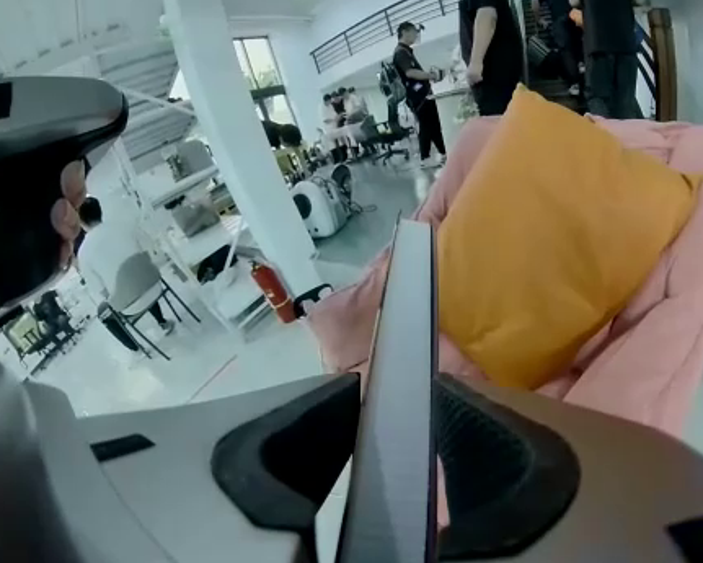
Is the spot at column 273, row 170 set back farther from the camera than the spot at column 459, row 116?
No.
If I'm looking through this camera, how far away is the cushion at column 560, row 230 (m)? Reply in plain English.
Estimated at 0.27 metres.
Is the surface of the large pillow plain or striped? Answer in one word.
Plain
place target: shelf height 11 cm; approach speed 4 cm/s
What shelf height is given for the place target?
The shelf height given is 11 cm.
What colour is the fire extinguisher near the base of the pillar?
The fire extinguisher is red.
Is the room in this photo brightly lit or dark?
The room is brightly lit.
